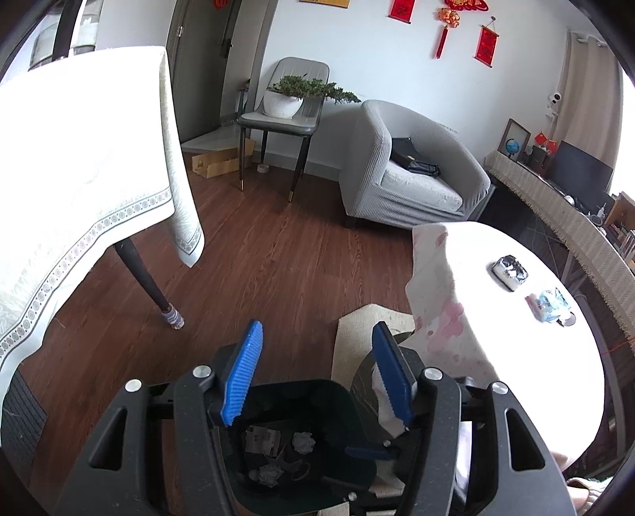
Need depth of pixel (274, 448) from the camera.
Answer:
Maybe 45.7 centimetres.
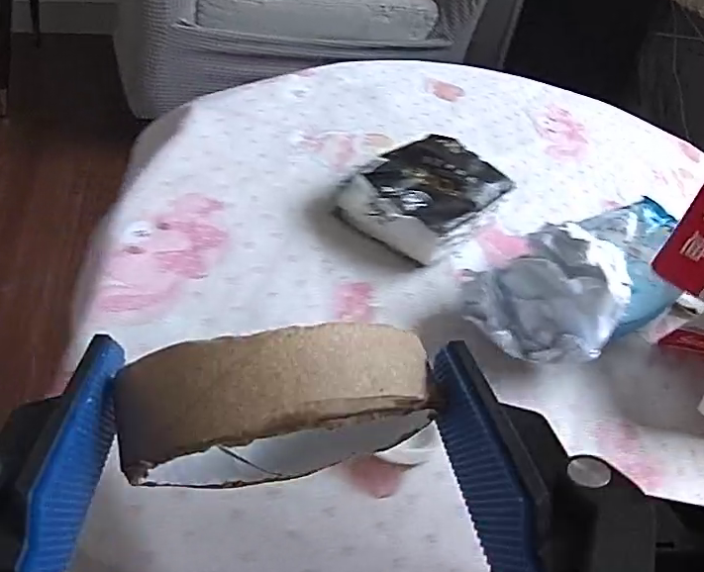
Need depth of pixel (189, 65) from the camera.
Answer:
Maybe 98.2 centimetres.
